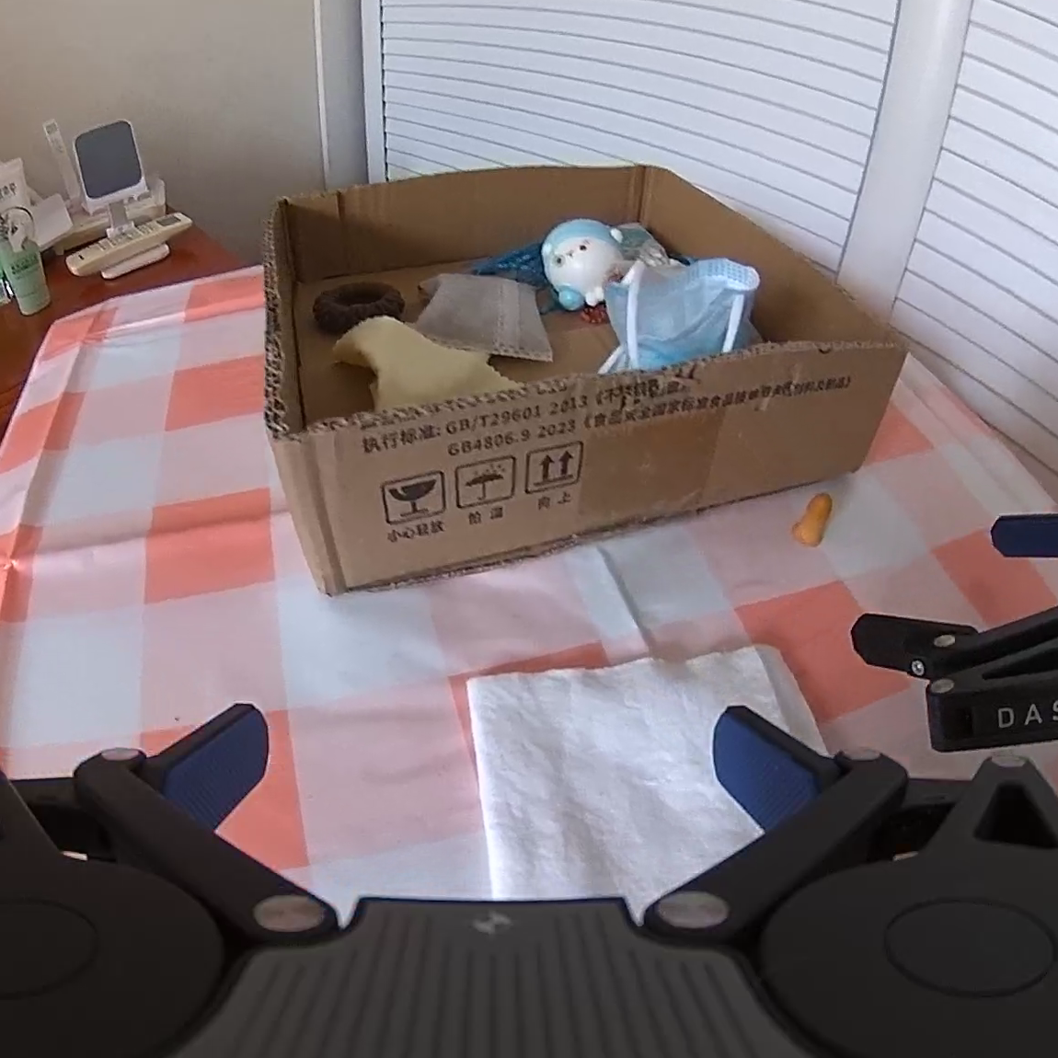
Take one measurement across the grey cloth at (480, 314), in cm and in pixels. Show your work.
True span ≈ 6.0 cm
Opposite edges: (424, 308), (543, 322)
Span in the image = √((543 − 424)² + (322 − 308)²) = 120 px
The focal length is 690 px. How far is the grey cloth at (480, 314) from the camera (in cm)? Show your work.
Depth = focal length × true span ÷ span in the image = 690 × 6.0 ÷ 120 = 34.5 cm
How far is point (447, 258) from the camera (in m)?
0.411
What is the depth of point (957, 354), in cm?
40.1
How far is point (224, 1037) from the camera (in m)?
0.042
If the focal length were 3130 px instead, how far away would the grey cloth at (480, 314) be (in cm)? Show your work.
Depth = focal length × true span ÷ span in the image = 3130 × 6.0 ÷ 120 = 156.5 cm
